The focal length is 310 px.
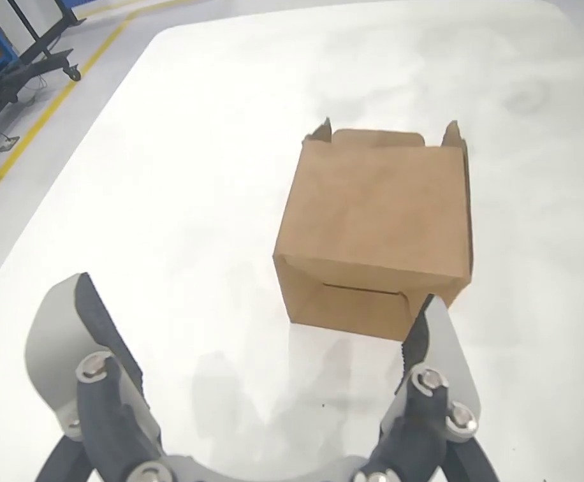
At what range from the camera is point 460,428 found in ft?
0.241

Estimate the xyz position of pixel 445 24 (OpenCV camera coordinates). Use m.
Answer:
(0.195, -0.274, 0.421)

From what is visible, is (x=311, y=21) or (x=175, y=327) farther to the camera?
(x=311, y=21)

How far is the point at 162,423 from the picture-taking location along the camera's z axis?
16.4 centimetres

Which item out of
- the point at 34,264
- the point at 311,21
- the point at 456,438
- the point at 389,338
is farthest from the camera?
the point at 311,21

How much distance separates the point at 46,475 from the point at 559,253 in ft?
0.945

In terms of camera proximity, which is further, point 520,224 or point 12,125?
point 12,125

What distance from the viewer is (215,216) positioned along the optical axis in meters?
0.263

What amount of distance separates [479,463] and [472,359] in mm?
119

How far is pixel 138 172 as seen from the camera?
1.022 feet

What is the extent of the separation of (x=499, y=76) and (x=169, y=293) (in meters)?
0.391

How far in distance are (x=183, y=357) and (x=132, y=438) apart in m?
0.137

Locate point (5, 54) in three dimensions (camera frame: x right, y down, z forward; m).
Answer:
(-2.192, -1.461, 2.203)

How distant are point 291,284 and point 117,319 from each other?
0.143 m

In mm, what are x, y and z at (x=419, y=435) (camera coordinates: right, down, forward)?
(29, 44, 65)

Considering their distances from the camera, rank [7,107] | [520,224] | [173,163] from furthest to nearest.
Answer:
1. [7,107]
2. [173,163]
3. [520,224]

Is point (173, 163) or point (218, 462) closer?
point (218, 462)

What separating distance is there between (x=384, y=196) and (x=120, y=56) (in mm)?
2663

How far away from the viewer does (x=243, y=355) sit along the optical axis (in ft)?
0.610

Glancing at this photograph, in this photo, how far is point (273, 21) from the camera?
0.486 metres

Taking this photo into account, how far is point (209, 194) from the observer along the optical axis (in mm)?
280

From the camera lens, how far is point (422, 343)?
98 mm

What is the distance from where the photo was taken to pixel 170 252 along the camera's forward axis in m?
0.243
